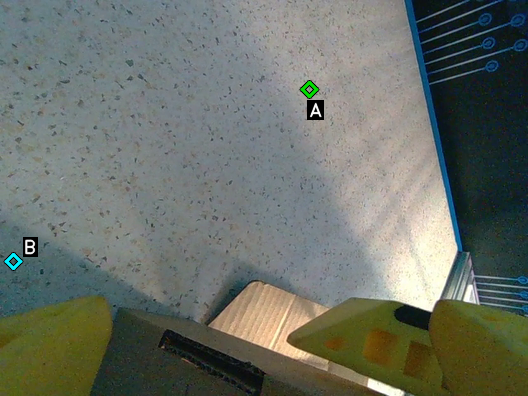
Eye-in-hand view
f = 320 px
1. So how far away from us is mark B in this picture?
13.7 centimetres.
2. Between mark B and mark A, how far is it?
25.9 centimetres.
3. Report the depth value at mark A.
30.4 centimetres.
